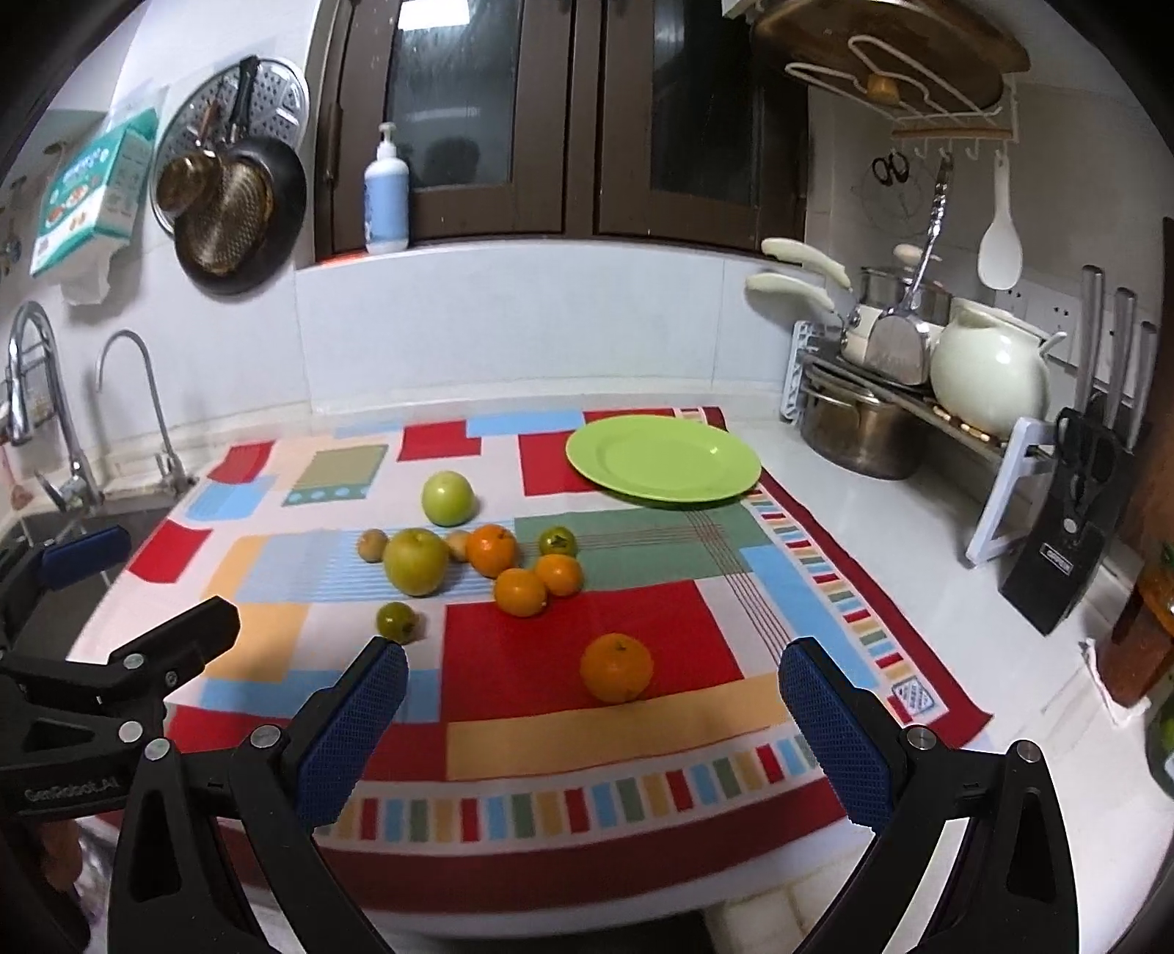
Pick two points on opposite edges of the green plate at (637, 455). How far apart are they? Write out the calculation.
Real span ≈ 21.8 cm
Edge pixels: (565, 448), (760, 470)
Span in pixels = √((760 − 565)² + (470 − 448)²) = 196 px
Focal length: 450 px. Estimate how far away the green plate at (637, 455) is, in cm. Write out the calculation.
Depth = focal length × real span / span in pixels = 450 × 21.8 / 196 = 50.1 cm
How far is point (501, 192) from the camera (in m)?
0.51
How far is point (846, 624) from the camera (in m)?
0.30
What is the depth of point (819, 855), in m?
0.15
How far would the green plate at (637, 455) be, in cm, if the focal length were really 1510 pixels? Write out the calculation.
Depth = focal length × real span / span in pixels = 1510 × 21.8 / 196 = 167.9 cm
